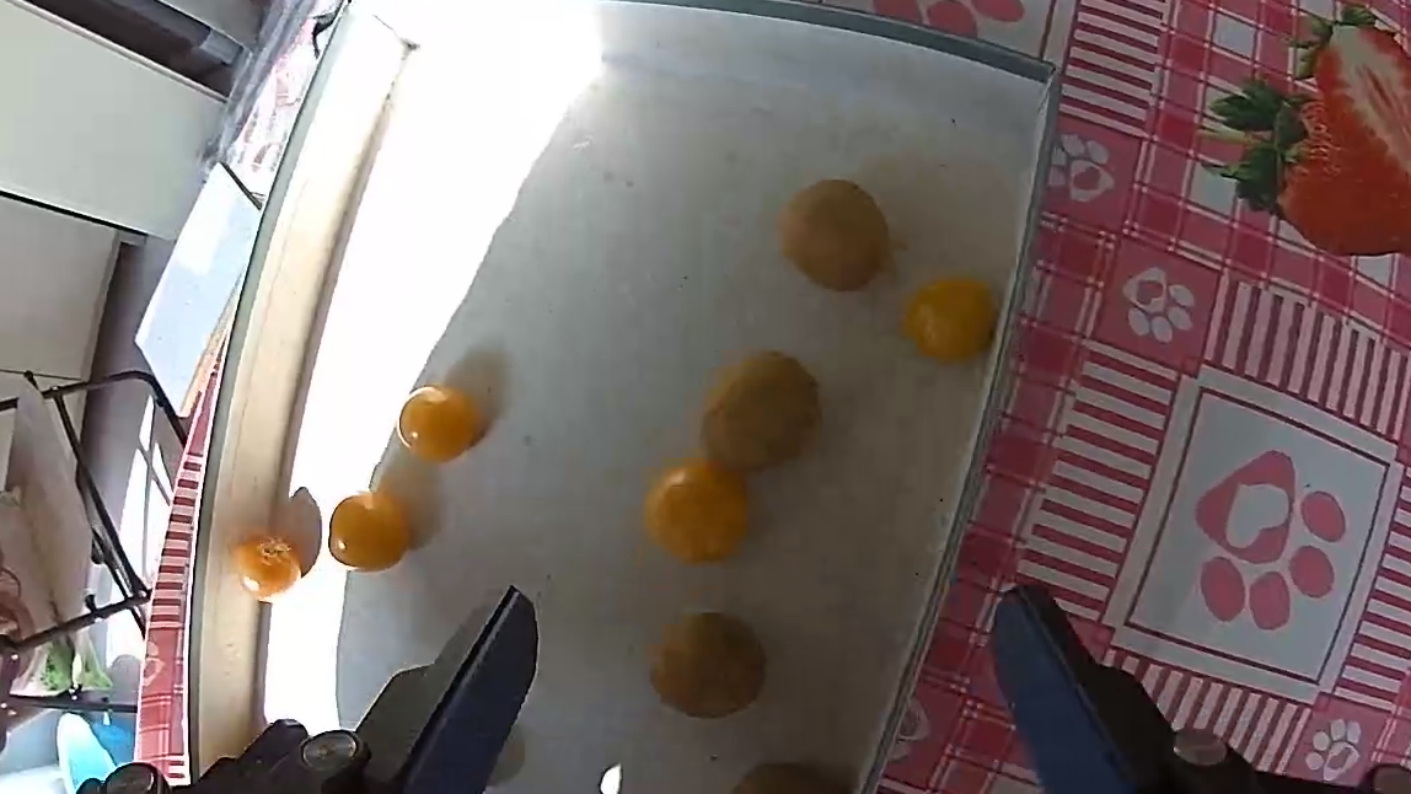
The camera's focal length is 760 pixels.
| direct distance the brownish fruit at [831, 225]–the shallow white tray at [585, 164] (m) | 0.076 |
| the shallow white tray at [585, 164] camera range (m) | 0.197 |
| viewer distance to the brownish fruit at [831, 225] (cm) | 16.4 |
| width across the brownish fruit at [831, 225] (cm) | 2.6 |
